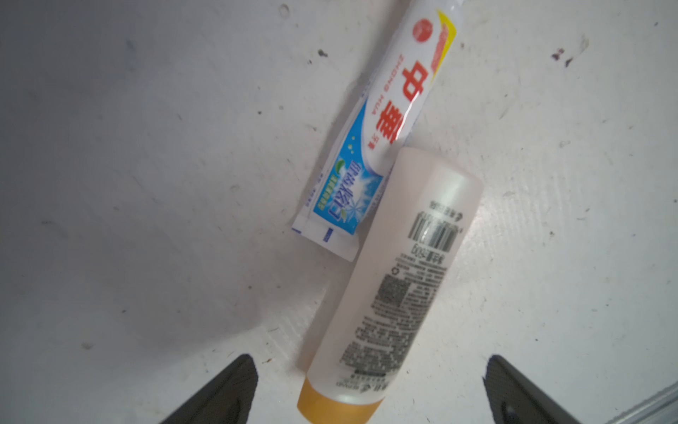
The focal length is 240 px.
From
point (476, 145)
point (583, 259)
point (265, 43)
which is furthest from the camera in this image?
point (583, 259)

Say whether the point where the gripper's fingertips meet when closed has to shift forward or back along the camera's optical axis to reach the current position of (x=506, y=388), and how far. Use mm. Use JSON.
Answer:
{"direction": "back", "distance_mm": 19}

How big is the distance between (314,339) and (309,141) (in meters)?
0.089

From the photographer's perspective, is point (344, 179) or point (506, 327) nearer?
point (344, 179)

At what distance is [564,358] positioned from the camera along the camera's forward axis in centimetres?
15.3

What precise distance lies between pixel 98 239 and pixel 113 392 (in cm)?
7.1

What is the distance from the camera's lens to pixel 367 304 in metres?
0.096

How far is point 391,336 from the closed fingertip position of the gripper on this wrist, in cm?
1.5

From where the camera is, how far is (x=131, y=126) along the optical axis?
0.085m

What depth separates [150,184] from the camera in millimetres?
91

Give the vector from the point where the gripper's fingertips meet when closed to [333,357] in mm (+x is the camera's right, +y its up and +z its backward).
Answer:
(-12, -2, -6)

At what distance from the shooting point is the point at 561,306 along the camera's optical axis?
0.462ft

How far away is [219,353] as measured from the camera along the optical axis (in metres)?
0.114

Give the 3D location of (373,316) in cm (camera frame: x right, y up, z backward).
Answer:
(0.5, -3.4, -9.6)

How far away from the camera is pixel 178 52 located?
81mm

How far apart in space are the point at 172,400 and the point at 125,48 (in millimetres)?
141

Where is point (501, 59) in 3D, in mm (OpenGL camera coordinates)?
(58, 65, -98)

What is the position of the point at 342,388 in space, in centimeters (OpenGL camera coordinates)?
(-0.8, -6.4, -10.1)

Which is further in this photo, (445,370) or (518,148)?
(445,370)

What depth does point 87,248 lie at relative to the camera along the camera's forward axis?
0.305ft

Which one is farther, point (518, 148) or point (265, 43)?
point (518, 148)

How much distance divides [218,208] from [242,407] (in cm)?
6.9

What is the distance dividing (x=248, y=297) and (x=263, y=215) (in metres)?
0.037

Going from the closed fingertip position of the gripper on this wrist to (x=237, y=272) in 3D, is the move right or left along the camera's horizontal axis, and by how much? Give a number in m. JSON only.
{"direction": "left", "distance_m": 0.054}

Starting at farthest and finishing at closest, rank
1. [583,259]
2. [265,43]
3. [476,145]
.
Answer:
1. [583,259]
2. [476,145]
3. [265,43]

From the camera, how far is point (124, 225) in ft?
0.305

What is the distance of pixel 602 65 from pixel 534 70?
0.109 ft
